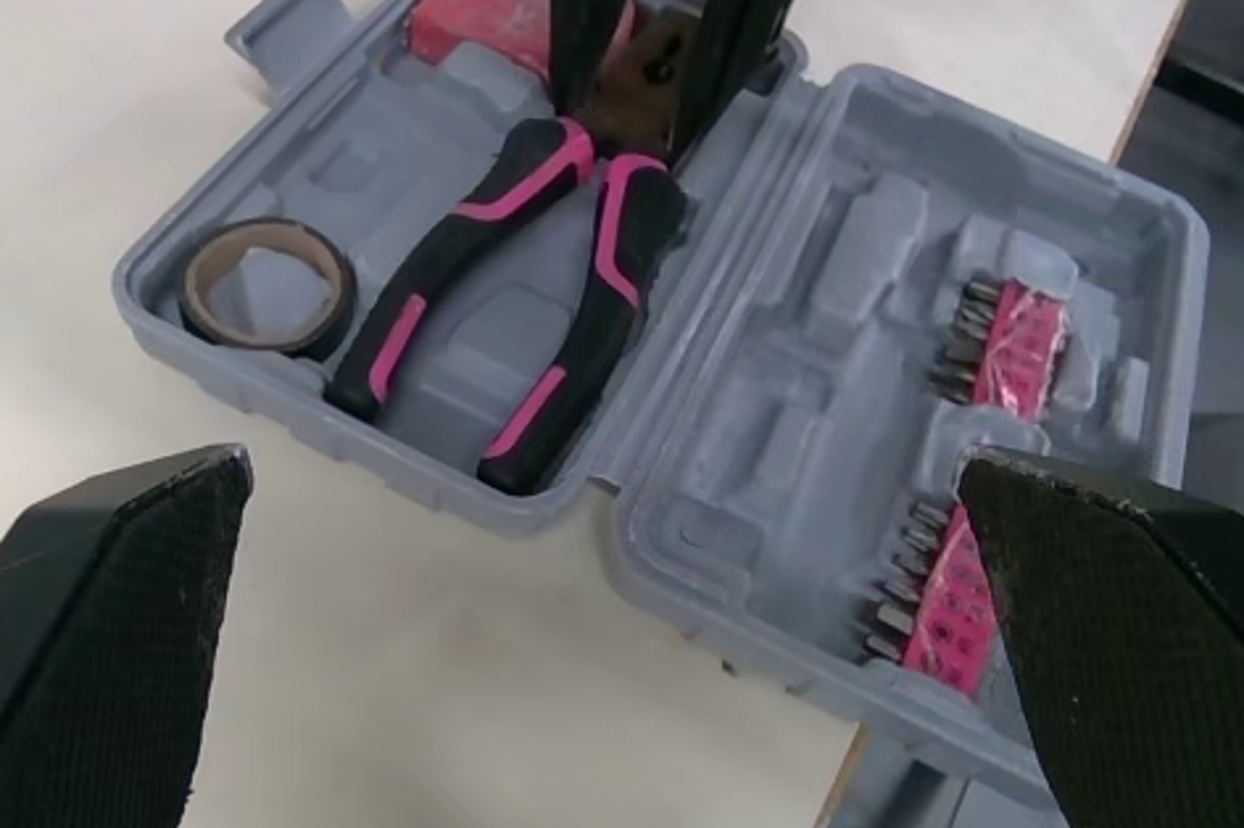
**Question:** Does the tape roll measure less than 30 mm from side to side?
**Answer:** no

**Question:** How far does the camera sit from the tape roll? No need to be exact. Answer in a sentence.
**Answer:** The distance between the lens and the tape roll is 264 mm.

